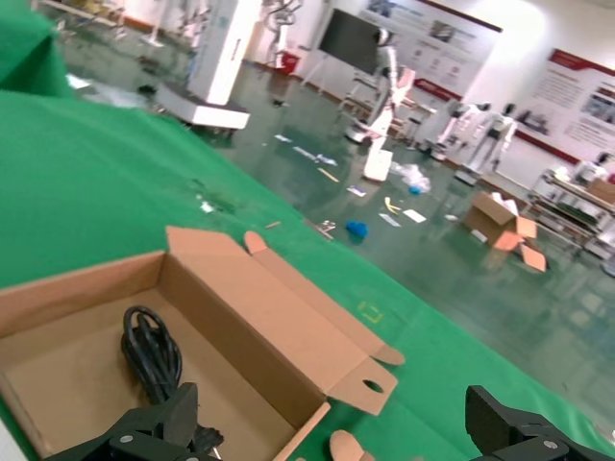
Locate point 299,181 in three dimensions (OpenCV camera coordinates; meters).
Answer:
(-0.084, -0.422, 3.116)

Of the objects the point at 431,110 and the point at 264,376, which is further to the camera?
the point at 431,110

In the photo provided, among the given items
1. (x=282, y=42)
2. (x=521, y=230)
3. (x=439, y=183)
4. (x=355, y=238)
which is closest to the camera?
(x=355, y=238)

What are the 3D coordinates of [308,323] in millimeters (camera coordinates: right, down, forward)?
(-1, 114, 479)

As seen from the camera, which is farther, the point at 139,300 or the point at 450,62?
the point at 450,62

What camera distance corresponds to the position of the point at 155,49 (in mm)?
4742

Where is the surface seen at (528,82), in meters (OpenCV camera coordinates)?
(3.412, -2.362, 5.819)

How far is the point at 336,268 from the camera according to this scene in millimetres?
668

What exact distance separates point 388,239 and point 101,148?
2.485 meters

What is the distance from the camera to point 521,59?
580.1 cm

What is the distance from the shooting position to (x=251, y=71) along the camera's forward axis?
6.371 meters

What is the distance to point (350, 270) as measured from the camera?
682 millimetres

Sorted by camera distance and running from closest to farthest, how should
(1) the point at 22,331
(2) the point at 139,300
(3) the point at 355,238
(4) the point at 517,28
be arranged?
1. (1) the point at 22,331
2. (2) the point at 139,300
3. (3) the point at 355,238
4. (4) the point at 517,28

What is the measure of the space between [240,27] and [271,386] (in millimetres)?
2963

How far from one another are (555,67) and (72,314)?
23.239 feet

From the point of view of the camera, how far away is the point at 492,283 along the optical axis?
313.5 cm

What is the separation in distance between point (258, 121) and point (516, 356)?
3347mm

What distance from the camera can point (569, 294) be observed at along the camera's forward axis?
3807mm

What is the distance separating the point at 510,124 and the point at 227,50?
4.898 metres

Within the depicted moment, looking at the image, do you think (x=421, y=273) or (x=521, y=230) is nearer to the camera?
(x=421, y=273)

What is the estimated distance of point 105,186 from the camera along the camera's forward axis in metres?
0.569

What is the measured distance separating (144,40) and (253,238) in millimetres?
5450

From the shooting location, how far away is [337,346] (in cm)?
46.7
